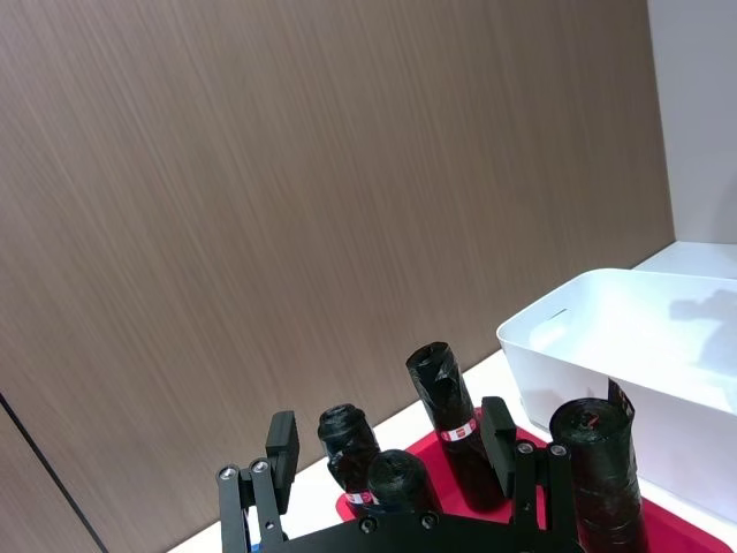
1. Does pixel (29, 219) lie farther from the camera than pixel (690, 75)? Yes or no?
No.
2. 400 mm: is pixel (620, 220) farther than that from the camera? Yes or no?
Yes.
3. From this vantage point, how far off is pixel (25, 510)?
449 mm.
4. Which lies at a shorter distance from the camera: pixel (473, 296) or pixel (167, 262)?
Pixel (167, 262).
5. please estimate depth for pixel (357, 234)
569 mm.
